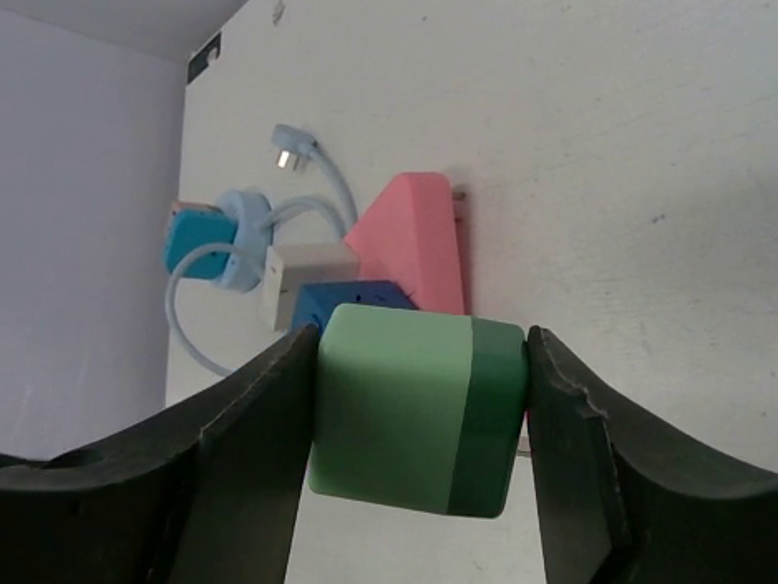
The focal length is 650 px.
When the green block and the pink adapter are compared by distance to the camera, the closer is the green block.
From the viewpoint of this photo, the blue cube is 38.5 cm away.
From the image, the width of the green block is estimated at 4.3 cm.
Along the camera's viewing axis, the white plug is 42.0 cm out.
